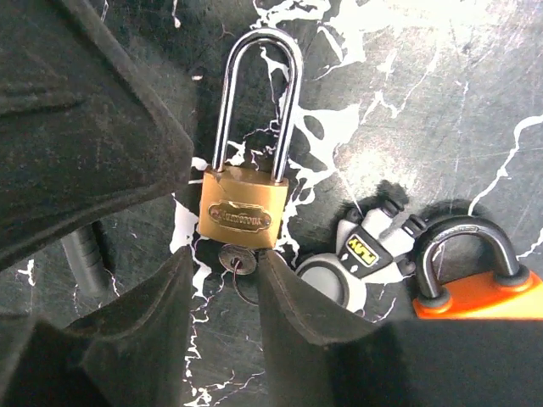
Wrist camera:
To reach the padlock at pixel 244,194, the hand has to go right.
